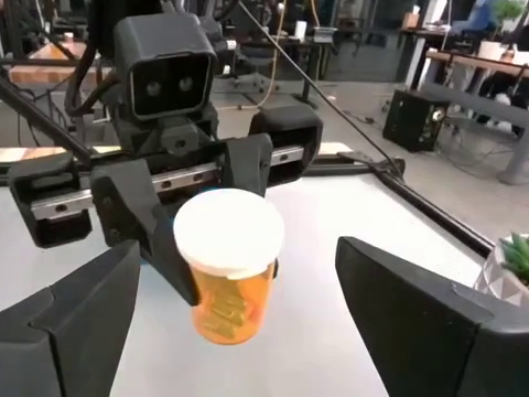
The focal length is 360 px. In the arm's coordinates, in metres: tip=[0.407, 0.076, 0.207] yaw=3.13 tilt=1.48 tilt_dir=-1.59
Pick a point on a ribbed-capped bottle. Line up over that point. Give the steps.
Ribbed-capped bottle: at (228, 265)
Spot straight below the gripper: below the picture
Offset right in the picture ≈ -0.003 m
Offset up in the picture ≈ 0.017 m
Picture right, in the arm's axes = (cos(yaw), sin(yaw)) = (cos(3.13), sin(3.13)) = (-1.000, 0.012)
Picture up, in the arm's axes = (-sin(yaw), cos(yaw)) = (-0.012, -1.000)
Move = offset right × picture right + offset up × picture up = -0.003 × (-1.000, 0.012) + 0.017 × (-0.012, -1.000) = (0.003, -0.017) m
Goal = tip + move = (0.407, 0.076) + (0.003, -0.017) = (0.410, 0.059) m
Length of the move = √(0.003² + (-0.017)²) = 0.017 m
Lined up before the move (within 0.02 m)? 0.017 < 0.02, so yes
